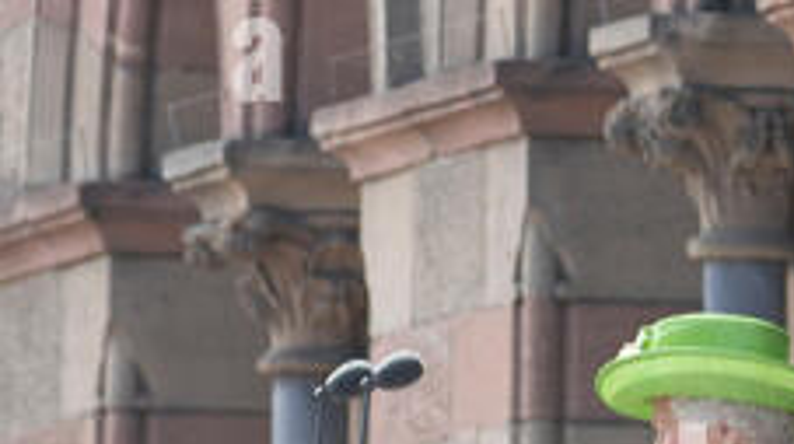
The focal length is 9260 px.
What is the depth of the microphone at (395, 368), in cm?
1590.6
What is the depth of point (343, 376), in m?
15.94
